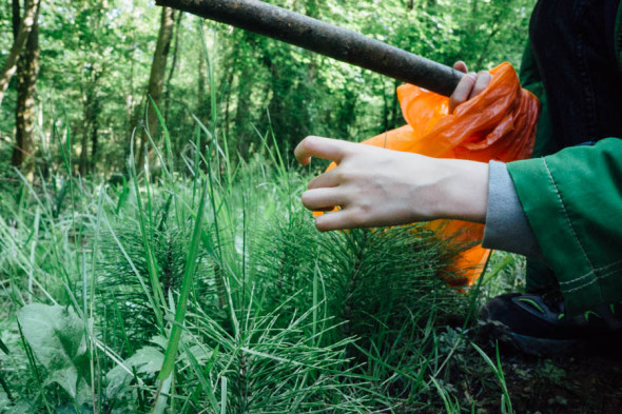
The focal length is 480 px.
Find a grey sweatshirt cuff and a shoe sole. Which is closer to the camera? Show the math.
Grey sweatshirt cuff: pixel (507, 216), depth ≈ 37.5 cm
Shoe sole: pixel (535, 342), depth ≈ 59.3 cm
Depths: 37.5 < 59.3
Closer to the camera: grey sweatshirt cuff
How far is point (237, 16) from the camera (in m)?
0.493
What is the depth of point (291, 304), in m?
0.497
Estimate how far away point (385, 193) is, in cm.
37.6
